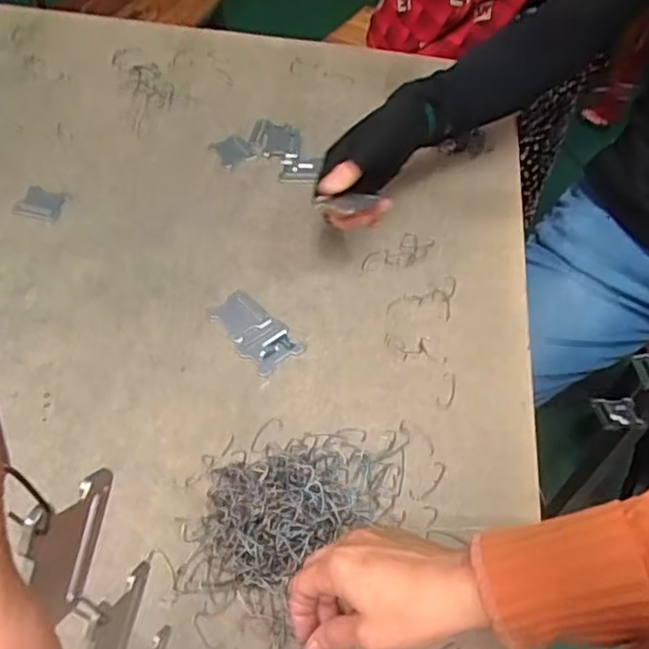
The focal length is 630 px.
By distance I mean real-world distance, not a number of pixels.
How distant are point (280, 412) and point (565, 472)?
1129 millimetres

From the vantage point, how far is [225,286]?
0.615 m

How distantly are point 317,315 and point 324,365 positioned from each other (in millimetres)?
65

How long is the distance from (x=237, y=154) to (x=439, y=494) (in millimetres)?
460

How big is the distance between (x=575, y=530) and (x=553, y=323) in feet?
1.501

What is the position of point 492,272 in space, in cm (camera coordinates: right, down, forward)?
(17.1, -5.3, 64.1)

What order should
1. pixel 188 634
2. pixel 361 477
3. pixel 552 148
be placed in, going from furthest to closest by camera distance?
pixel 552 148 → pixel 361 477 → pixel 188 634

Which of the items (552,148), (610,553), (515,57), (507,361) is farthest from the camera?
(552,148)

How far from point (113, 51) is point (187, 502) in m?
0.677

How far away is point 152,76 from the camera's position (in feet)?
2.725

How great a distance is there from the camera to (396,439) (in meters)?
0.524

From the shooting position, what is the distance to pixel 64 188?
0.685m

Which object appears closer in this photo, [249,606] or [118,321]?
[249,606]

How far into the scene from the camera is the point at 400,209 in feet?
2.283

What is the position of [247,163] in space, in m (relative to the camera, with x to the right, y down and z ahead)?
(-0.091, -0.190, 0.740)

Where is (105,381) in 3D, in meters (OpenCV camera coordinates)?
(-0.190, 0.050, 0.548)

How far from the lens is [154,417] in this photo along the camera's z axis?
521 millimetres

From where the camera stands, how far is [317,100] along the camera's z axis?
82.3cm

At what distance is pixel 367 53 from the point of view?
2.937 feet

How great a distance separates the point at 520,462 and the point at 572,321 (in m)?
0.299

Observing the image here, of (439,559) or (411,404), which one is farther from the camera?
(411,404)

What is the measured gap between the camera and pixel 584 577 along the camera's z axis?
314 millimetres

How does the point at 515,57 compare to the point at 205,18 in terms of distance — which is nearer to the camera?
the point at 515,57
